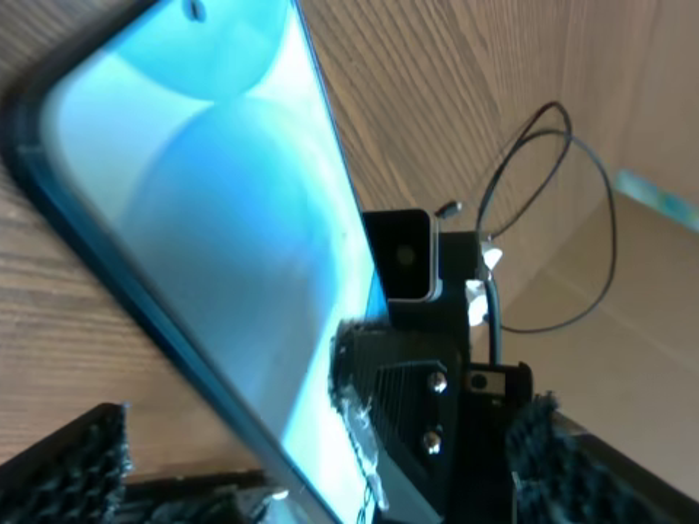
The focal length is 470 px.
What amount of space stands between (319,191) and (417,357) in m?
0.073

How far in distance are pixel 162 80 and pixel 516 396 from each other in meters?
0.163

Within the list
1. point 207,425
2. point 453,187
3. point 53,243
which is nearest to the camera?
point 53,243

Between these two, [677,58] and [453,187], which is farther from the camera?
[677,58]

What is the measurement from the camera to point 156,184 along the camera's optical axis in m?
0.063

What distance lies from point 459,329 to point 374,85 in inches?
7.50

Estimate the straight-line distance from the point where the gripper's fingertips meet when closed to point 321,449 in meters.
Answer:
0.026

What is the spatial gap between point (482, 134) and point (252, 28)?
1.405 ft

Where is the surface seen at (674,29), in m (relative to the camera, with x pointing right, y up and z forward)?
(0.388, 0.278, 0.598)

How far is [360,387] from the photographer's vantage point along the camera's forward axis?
0.408 feet

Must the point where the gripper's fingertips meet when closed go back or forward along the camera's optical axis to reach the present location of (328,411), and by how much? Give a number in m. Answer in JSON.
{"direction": "forward", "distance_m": 0.025}

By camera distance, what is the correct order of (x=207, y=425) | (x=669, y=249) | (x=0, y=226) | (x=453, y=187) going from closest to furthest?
(x=0, y=226), (x=207, y=425), (x=453, y=187), (x=669, y=249)

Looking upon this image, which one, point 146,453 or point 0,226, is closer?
point 0,226

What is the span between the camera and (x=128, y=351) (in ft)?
1.020

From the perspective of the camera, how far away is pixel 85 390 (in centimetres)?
30.3

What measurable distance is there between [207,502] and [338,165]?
47.2cm

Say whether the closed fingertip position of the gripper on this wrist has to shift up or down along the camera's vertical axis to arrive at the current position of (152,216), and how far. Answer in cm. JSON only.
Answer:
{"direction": "up", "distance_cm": 4.0}

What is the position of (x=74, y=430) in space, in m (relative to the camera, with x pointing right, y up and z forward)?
(-0.045, -0.028, 0.074)

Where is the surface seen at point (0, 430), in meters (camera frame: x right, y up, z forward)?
(-0.216, -0.104, 0.272)

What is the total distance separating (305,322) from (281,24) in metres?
0.062

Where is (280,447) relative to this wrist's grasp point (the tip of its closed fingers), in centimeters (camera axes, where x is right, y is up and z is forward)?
(-0.6, -0.6, 0.6)

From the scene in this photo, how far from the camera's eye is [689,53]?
2.018ft

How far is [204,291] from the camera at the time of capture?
0.244 feet

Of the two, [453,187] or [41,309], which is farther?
[453,187]

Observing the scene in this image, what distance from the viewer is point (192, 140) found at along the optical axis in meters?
0.069

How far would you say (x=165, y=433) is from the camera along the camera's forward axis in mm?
402

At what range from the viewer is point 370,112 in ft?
1.108
